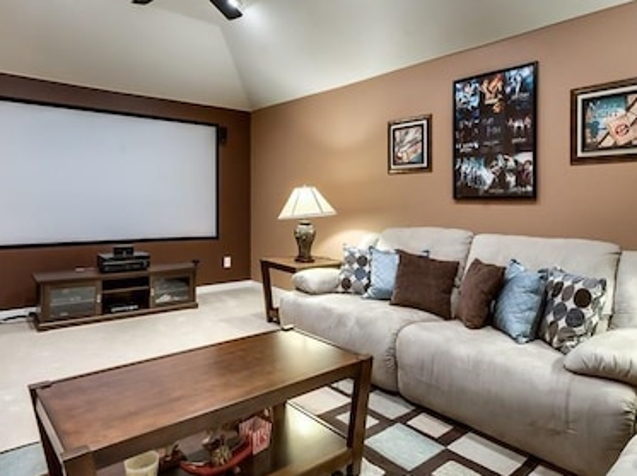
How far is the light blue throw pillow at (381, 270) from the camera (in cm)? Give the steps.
Endpoints: (385, 249), (379, 300)
Physical size ≈ 36.9 cm
Size in the image = √((385 - 379)² + (300 - 249)²) = 51 px
Focal length ≈ 450 px
Depth = focal length × physical size / size in the image = 450 × 36.9 / 51 = 325.6 cm
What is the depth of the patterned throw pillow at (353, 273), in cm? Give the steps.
Endpoints: (356, 246), (354, 294)
Physical size ≈ 37.2 cm
Size in the image = √((356 - 354)² + (294 - 246)²) = 48 px
Depth = focal length × physical size / size in the image = 450 × 37.2 / 48 = 348.8 cm
